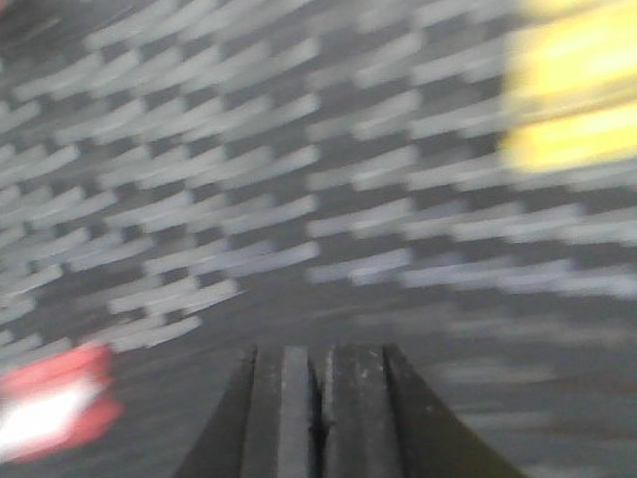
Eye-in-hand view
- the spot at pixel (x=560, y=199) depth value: 186 mm.
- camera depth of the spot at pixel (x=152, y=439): 252 mm.
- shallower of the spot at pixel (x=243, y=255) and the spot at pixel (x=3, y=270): The spot at pixel (x=243, y=255).
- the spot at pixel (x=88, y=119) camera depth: 229 mm.
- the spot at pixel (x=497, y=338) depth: 198 mm.
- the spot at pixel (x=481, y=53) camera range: 184 mm.
